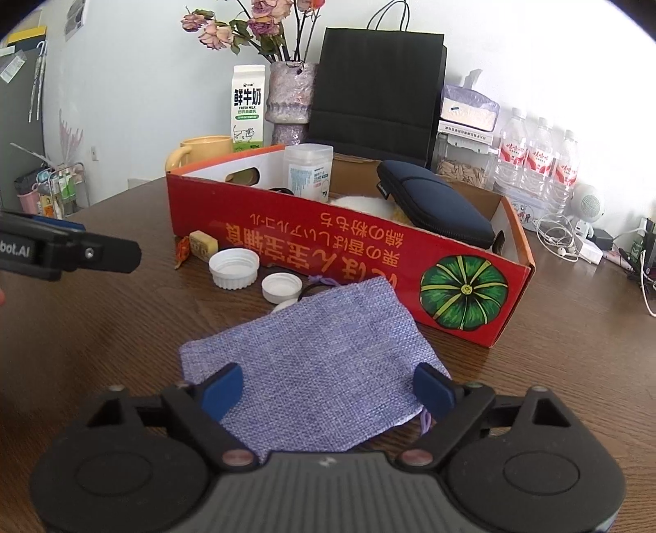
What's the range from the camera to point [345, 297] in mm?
192 millimetres

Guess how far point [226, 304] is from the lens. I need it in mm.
217 millimetres

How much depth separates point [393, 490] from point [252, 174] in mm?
328 millimetres

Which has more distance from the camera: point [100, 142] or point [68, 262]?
point [100, 142]

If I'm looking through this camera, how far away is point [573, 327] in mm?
237 millimetres

